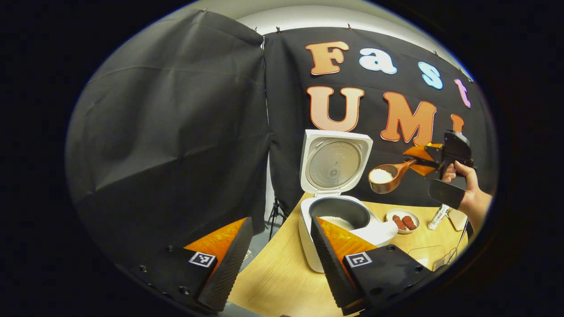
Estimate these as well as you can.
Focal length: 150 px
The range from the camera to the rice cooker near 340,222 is 46.3 cm.
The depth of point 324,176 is 47.4 cm.
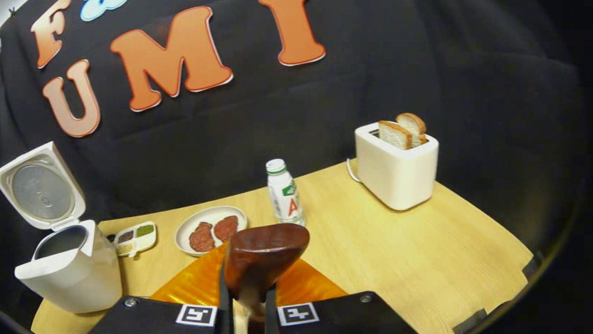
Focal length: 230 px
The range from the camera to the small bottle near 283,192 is 46.9 cm.
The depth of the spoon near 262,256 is 7.7 cm.
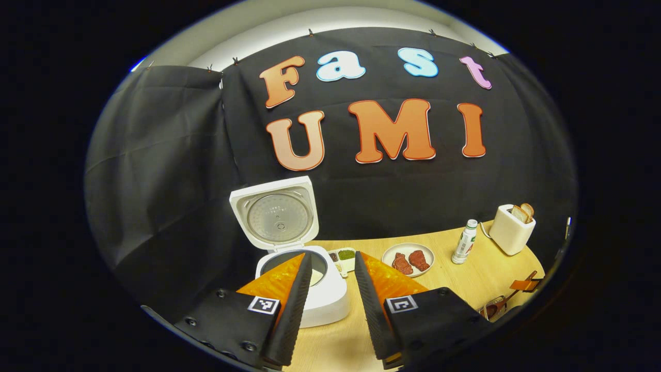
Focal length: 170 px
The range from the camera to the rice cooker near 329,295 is 27.1 cm.
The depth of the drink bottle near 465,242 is 38.0 cm.
